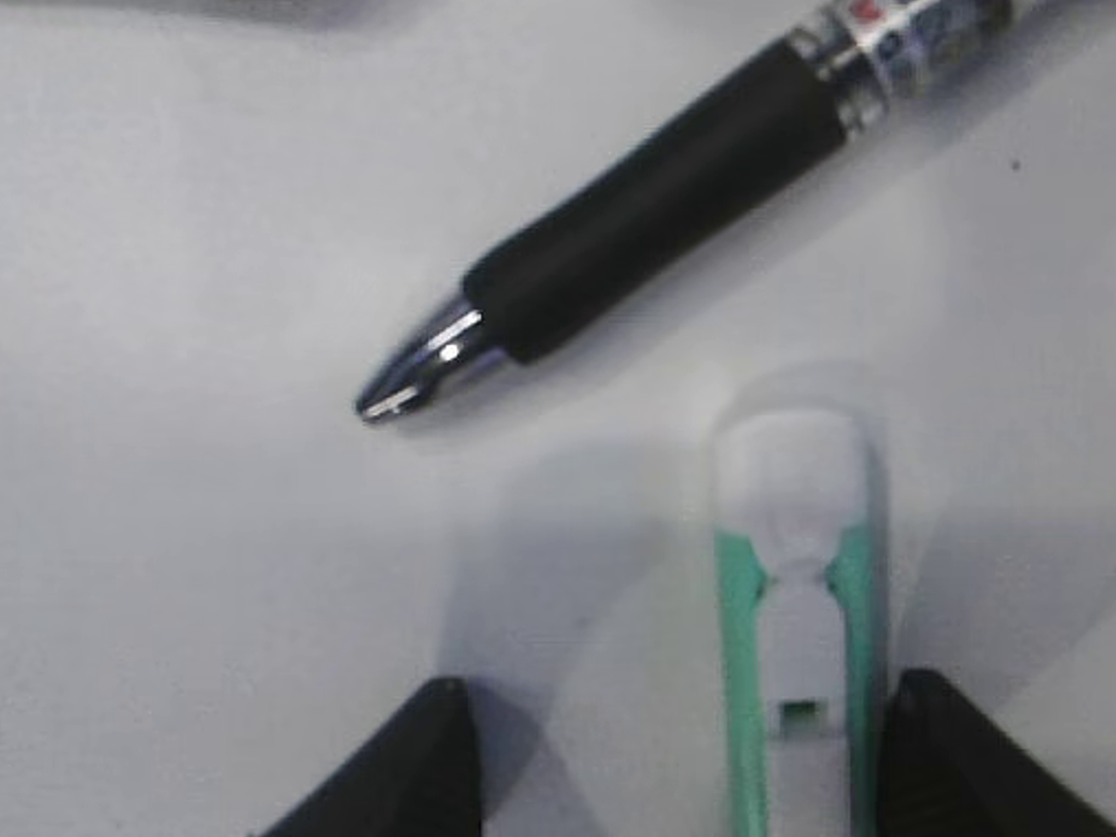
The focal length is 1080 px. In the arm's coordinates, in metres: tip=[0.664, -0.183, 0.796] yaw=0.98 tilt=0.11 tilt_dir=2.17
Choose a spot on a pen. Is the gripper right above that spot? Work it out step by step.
Pen: pixel (871, 49)
Going straight down, the gripper lands at: (673, 706)
Offset right in the image ≈ 0.018 m
Offset up in the image ≈ 0.069 m
Image right, in the arm's axes = (cos(yaw), sin(yaw)) = (cos(0.98), sin(0.98)) = (0.557, 0.830)
Image up, in the arm's axes = (-sin(yaw), cos(yaw)) = (-0.830, 0.557)
Move = offset right × image right + offset up × image up = 0.018 × (0.557, 0.830) + 0.069 × (-0.830, 0.557) = (-0.047, 0.053) m
Target = tip + move = (0.664, -0.183) + (-0.047, 0.053) = (0.617, -0.130) m
Length of the move = √((-0.047)² + 0.053²) = 0.071 m
Lined up (within 0.02 m)? 0.071 ≥ 0.02, so no
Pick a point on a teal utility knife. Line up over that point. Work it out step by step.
Teal utility knife: pixel (794, 464)
Going straight down, the gripper lands at: (673, 706)
Offset right in the image ≈ 0.012 m
Offset up in the image ≈ 0.029 m
Image right, in the arm's axes = (cos(yaw), sin(yaw)) = (cos(0.98), sin(0.98)) = (0.557, 0.830)
Image up, in the arm's axes = (-sin(yaw), cos(yaw)) = (-0.830, 0.557)
Move = offset right × image right + offset up × image up = 0.012 × (0.557, 0.830) + 0.029 × (-0.830, 0.557) = (-0.017, 0.026) m
Target = tip + move = (0.664, -0.183) + (-0.017, 0.026) = (0.647, -0.157) m
Length of the move = √((-0.017)² + 0.026²) = 0.031 m
Lined up before moving (within 0.02 m)? 0.031 ≥ 0.02, so no
